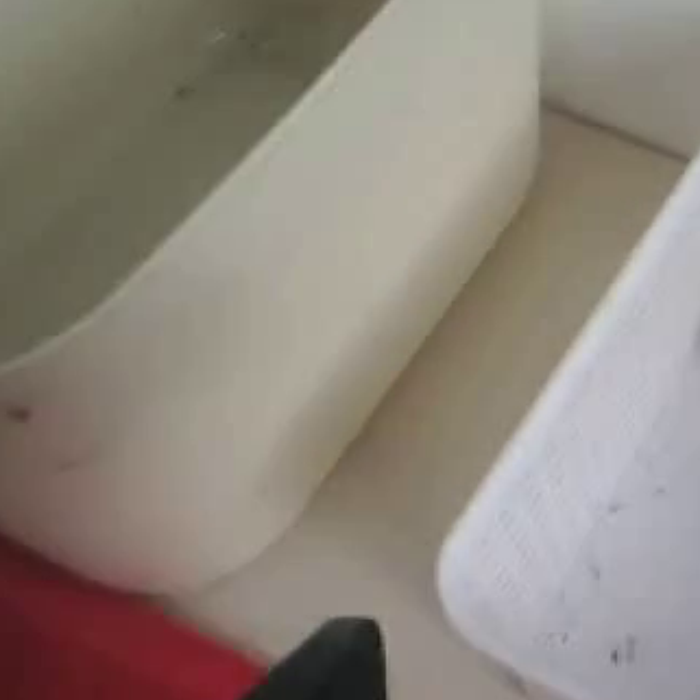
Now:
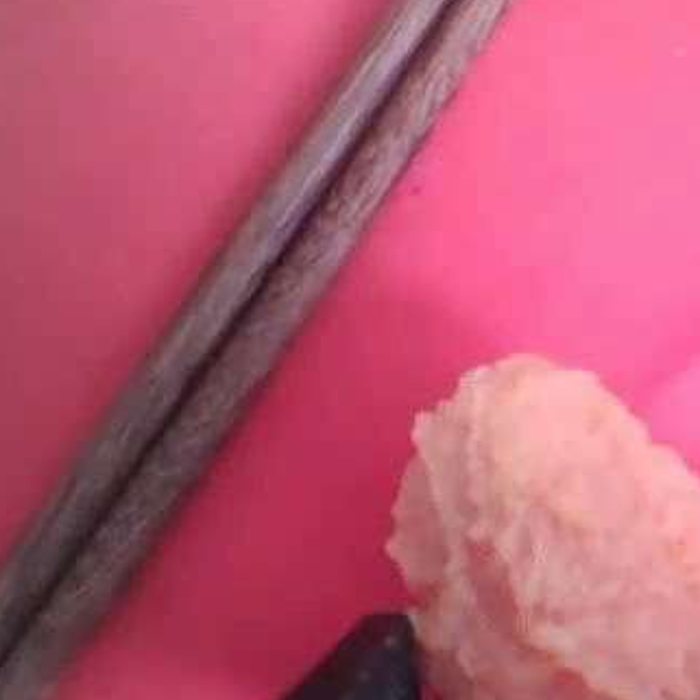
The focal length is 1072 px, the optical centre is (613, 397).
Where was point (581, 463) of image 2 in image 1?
out of view
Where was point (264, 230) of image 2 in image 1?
out of view
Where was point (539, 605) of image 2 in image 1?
out of view
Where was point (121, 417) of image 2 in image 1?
out of view
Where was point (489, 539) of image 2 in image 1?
out of view
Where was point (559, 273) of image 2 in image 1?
out of view
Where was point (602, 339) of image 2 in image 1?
out of view
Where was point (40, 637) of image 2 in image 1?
out of view
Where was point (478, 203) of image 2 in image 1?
out of view
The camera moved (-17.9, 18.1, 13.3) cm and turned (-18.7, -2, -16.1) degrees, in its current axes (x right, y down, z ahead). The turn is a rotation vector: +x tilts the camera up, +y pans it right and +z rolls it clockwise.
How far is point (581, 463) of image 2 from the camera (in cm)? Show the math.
In image 1: out of view, so can't triangulate
Depth: about 11.3 cm
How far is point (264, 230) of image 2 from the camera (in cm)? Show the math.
In image 1: out of view, so can't triangulate
Depth: about 13.7 cm
